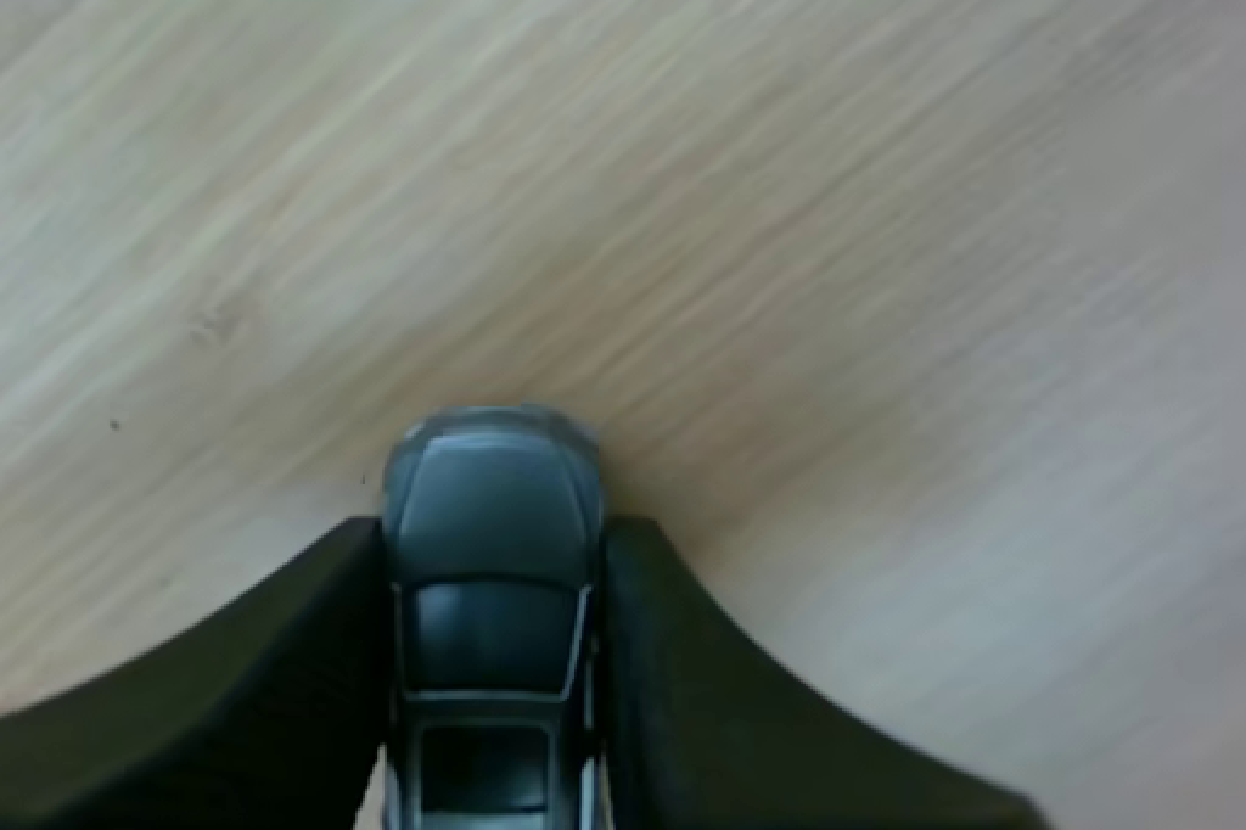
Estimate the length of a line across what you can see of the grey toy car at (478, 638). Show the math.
Real span ≈ 2.2 cm
Edge pixels: (397, 638), (592, 638)
Apparent span = 592 - 397 = 195 px
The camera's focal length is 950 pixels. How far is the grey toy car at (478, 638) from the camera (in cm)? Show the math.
Distance from the camera = focal length * real span / apparent span = 950 * 2.2 / 195 = 10.7 cm
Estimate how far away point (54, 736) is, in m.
0.063
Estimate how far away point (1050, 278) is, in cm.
11.8
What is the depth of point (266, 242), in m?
0.121
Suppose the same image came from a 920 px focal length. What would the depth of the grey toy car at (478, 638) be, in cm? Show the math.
Distance from the camera = focal length * real span / apparent span = 920 * 2.2 / 195 = 10.4 cm
